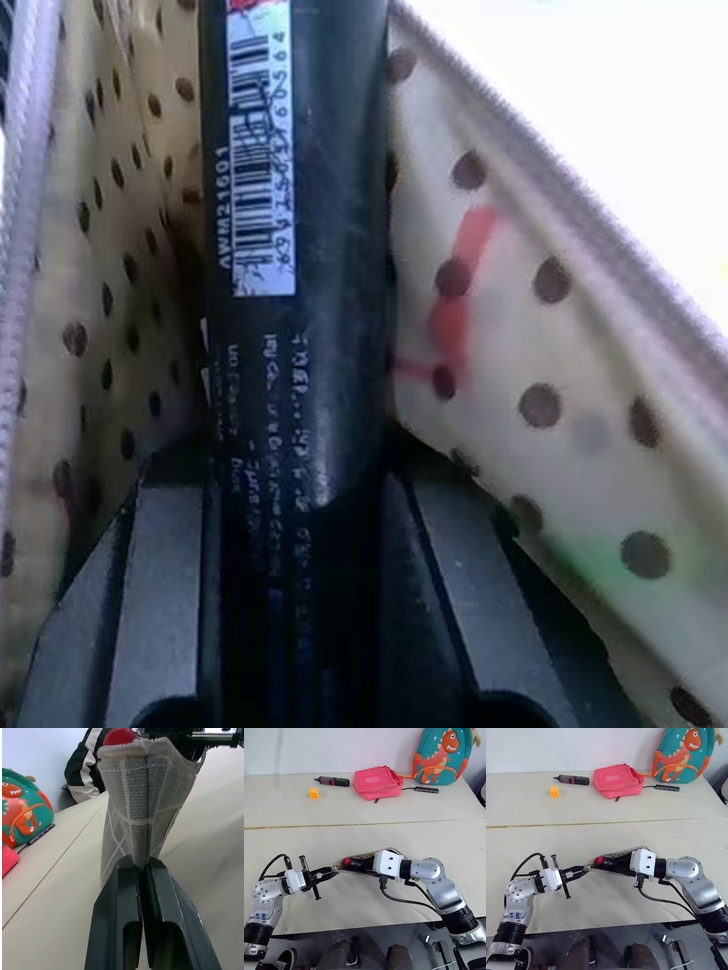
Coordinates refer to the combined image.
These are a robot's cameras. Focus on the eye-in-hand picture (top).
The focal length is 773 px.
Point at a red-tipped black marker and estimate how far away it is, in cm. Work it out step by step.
Pixel: (292, 370)
Opposite edges: (212, 384), (383, 383)
Span in pixels = √((383 - 212)² + (384 - 383)²) = 171 px
Physical span ≈ 1.8 cm
Distance = focal length × physical span / span in pixels = 773 × 1.8 / 171 = 8.1 cm
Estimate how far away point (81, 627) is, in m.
0.064
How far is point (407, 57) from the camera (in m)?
0.079
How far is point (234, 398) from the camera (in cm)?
7.8
